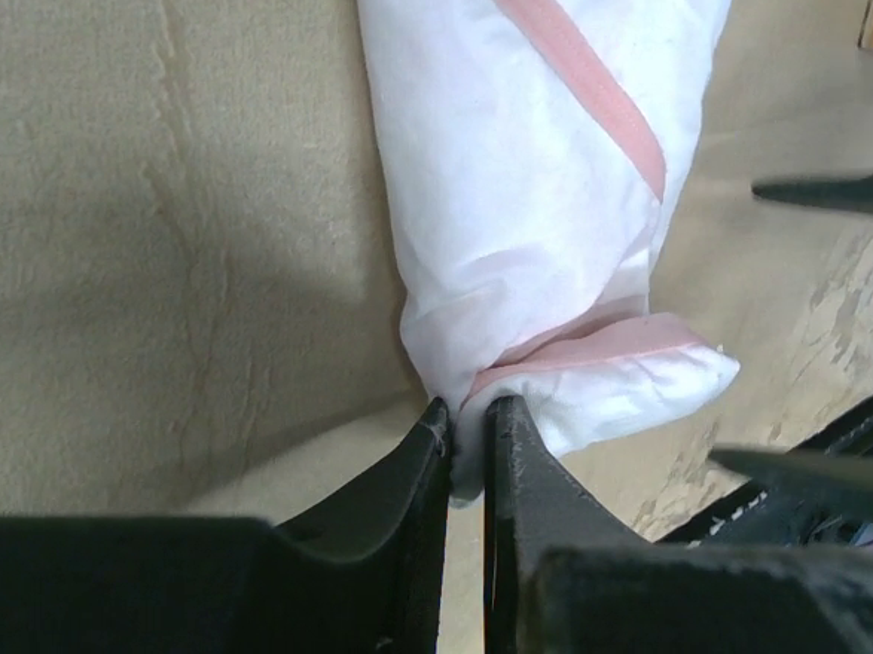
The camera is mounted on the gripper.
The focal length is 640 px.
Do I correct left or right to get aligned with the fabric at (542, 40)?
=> Right.
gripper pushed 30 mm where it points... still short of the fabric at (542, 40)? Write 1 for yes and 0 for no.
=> 1
